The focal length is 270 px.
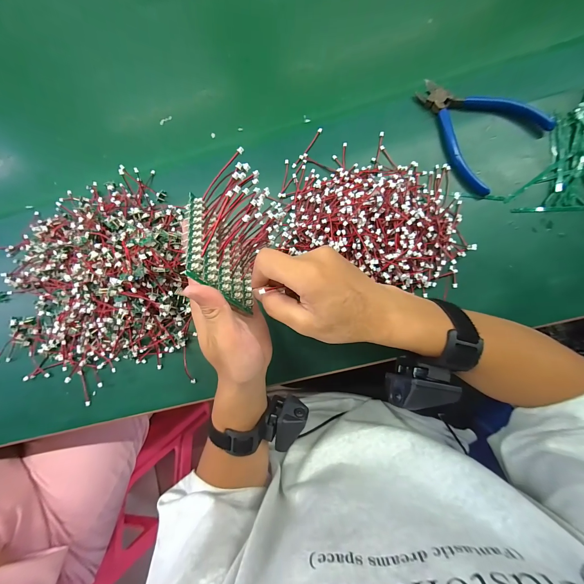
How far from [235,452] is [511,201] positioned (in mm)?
407

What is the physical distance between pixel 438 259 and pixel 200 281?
0.257 m

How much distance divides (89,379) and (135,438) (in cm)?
30.0

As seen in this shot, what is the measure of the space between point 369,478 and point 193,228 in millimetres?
320

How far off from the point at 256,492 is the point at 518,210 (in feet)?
1.438

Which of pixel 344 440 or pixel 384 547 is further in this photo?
pixel 344 440

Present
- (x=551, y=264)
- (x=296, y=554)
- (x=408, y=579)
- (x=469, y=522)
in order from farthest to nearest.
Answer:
(x=551, y=264), (x=469, y=522), (x=296, y=554), (x=408, y=579)

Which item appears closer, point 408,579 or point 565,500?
point 408,579

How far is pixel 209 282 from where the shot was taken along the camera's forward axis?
0.210 meters

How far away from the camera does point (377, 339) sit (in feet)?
0.693

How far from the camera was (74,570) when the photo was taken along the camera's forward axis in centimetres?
48.0

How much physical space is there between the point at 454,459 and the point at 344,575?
0.155 metres

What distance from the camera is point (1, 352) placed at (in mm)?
350

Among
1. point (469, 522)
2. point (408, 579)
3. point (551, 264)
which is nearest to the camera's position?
point (408, 579)

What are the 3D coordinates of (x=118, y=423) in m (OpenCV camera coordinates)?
(-0.357, 0.270, 0.551)

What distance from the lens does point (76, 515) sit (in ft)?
1.575

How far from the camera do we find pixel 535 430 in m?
0.243

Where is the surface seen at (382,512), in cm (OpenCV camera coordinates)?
(8.4, 20.4, 24.8)

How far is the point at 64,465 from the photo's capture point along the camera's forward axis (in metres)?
0.492

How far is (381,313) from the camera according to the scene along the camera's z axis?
0.690ft

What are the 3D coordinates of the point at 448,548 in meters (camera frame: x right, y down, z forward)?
(0.118, 0.193, 0.202)

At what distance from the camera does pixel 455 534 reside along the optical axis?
21.6cm

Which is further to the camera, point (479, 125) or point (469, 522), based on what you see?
point (479, 125)
